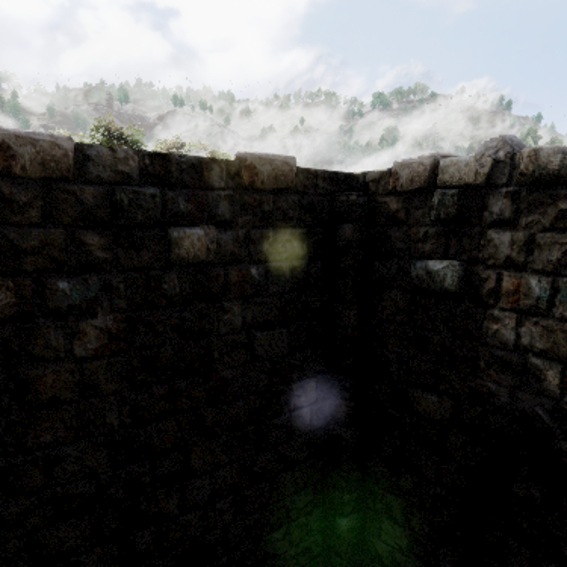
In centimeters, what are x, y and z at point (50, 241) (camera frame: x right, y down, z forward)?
(-205, -37, 439)

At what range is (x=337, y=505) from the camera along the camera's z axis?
7.06m

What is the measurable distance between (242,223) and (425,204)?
2280 millimetres

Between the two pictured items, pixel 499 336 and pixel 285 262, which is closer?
pixel 499 336

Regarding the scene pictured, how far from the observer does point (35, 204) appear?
4.29 m

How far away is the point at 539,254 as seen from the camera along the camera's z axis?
16.4 feet

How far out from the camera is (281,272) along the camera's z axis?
6.20 meters

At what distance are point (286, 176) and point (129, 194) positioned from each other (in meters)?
2.03

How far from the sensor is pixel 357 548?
284 inches

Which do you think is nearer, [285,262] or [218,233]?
[218,233]

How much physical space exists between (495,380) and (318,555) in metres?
4.03

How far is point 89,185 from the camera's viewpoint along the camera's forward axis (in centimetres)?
455

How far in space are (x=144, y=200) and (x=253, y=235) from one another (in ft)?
4.74

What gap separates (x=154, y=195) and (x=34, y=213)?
1.09 metres

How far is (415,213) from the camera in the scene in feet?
20.2

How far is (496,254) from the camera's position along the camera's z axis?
534 cm

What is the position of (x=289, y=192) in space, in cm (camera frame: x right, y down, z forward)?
(9, -112, 615)

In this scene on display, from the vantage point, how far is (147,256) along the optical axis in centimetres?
499

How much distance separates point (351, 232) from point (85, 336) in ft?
11.7

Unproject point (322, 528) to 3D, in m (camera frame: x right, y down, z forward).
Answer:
(0.61, 3.76, 7.18)
